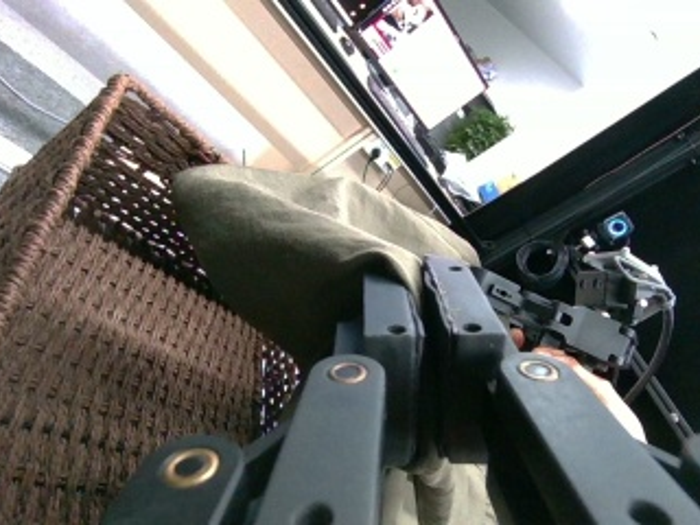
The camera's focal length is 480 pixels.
A string stretched from pixel x=482, y=167 to the basket at x=53, y=329 would measure 283.0 cm.
The distance from the camera to the basket at x=53, y=329 comes out to 31.5 cm.
Comparing pixel x=176, y=298 and pixel x=114, y=71, the smaller distance from the camera belongs to pixel x=176, y=298.
Between pixel x=482, y=167 and pixel x=440, y=44, the greater distance from the camera belongs to pixel x=482, y=167.
